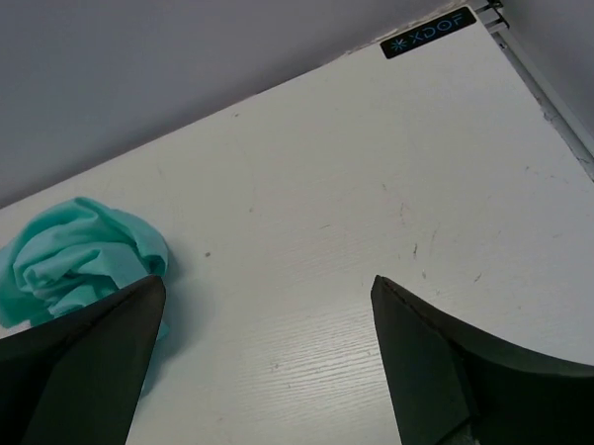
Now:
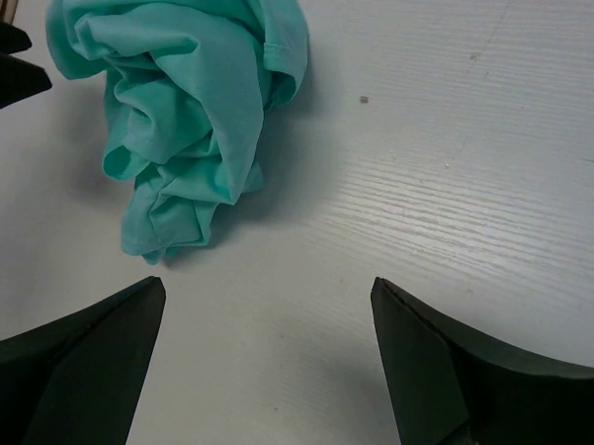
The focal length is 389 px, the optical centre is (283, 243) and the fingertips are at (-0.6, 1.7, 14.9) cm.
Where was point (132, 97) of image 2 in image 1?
[63, 301]
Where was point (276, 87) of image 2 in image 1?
[154, 269]
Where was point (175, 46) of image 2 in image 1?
[87, 257]
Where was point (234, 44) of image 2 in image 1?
[120, 249]
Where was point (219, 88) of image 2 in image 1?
[118, 268]
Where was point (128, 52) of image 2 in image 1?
[59, 275]
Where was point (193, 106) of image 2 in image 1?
[105, 290]
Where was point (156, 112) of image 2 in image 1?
[83, 300]
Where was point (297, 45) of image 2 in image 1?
[157, 242]
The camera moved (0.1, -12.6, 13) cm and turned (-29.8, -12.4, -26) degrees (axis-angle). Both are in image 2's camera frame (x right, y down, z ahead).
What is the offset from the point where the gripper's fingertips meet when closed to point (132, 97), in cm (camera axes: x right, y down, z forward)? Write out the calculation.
In image 1: (63, 301)
Lens distortion: small
Corrected for the turn = (63, 301) rotated by (29.8, 12.4, 26) degrees = (187, 12)
Disparity in y = 12 − 97 = -85 px
Pixels from centre = 12 − 243 = -231 px
Depth = (focal length × move down − pixels from centre × move ahead) / disparity = (389 × (-12.6) − (-231) × 13) / (-85) = (-4901.4 − (-3003)) / (-85) = -1898.4 / (-85) = 22.3 cm
Right of the camera = (x − centre x) × depth / focal length = (132 − 283) × 22.3 / 389 = -8.7 cm
Down from the camera = (y − centre y) × depth / focal length = (97 − 243) × 22.3 / 389 = -8.4 cm
Offset = (right, down, depth) − fingertips = (-8.7, -8.4, 22.3) − (-0.6, 1.7, 14.9) = (-8.1, -10.1, 7.4) cm
Between the fingers? no
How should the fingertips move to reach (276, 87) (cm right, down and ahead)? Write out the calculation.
In image 1: (154, 269)
Lens distortion: small
Corrected for the turn = (154, 269) rotated by (29.8, 12.4, 26) degrees = (281, 16)
Disparity in y = 16 − 87 = -71 px
Pixels from centre = 16 − 243 = -227 px
Depth = (focal length × move down − pixels from centre × move ahead) / disparity = (389 × (-12.6) − (-227) × 13) / (-71) = (-4901.4 − (-2951)) / (-71) = -1950.4 / (-71) = 27.5 cm
Right of the camera = (x − centre x) × depth / focal length = (276 − 283) × 27.5 / 389 = -0.5 cm
Down from the camera = (y − centre y) × depth / focal length = (87 − 243) × 27.5 / 389 = -11.0 cm
Offset = (right, down, depth) − fingertips = (-0.5, -11.0, 27.5) − (-0.6, 1.7, 14.9) = (0.1, -12.7, 12.6) cm
Between the fingers? no
